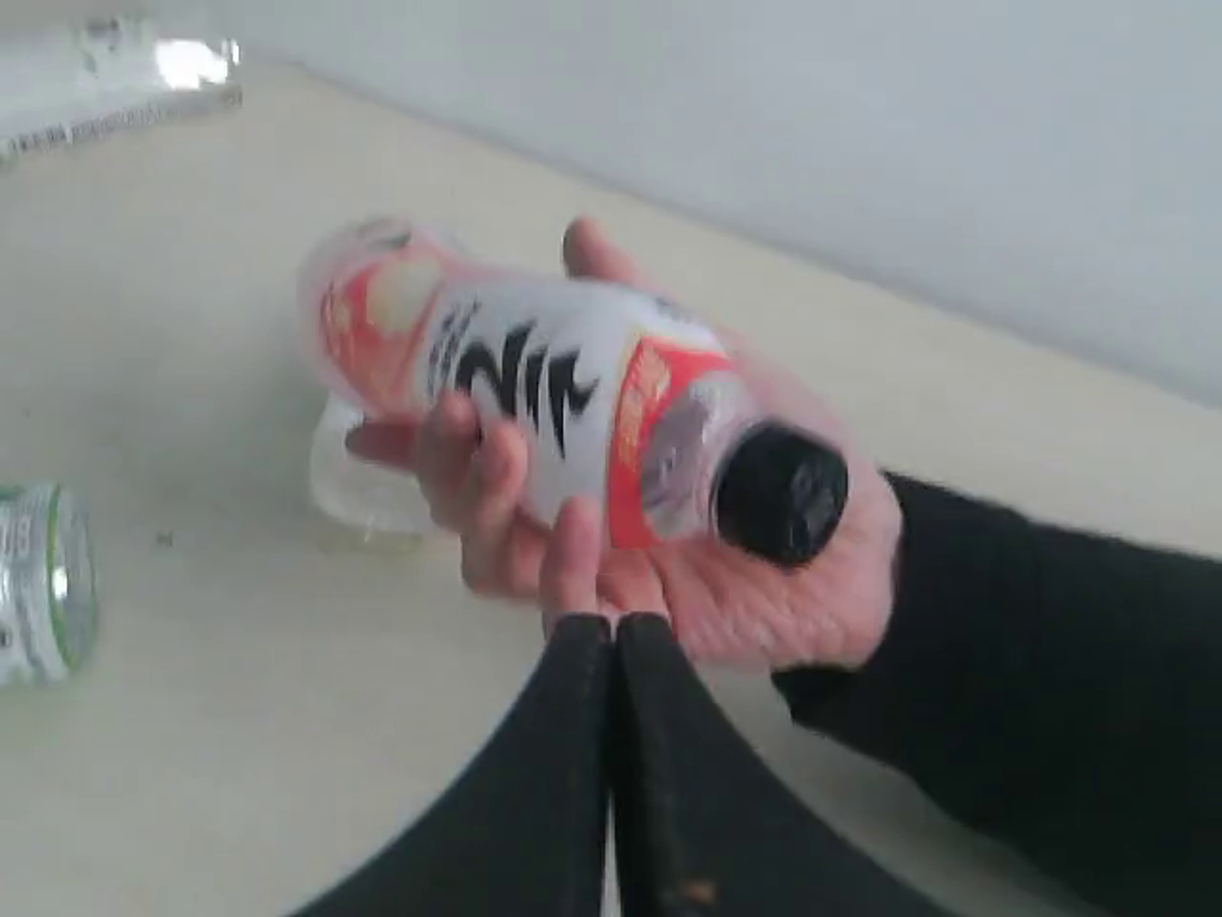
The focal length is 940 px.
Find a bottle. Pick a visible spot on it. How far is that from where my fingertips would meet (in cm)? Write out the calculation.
Where the fingertips would meet: pixel (604, 670), depth ≈ 12.0 cm
Bottle: pixel (631, 402), depth ≈ 21.6 cm
Ahead = object depth − fingertip depth = 21.6 − 12.0 = 9.6 cm
Right of the fingertips ≈ 0.6 cm
Down from the fingertips ≈ -3.6 cm
Distance = √(ahead² + right² + down²) = √(9.6² + 0.6² + (-3.6)²) = 10.3 cm
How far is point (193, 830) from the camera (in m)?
0.332
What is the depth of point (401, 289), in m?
0.271
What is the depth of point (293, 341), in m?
0.509
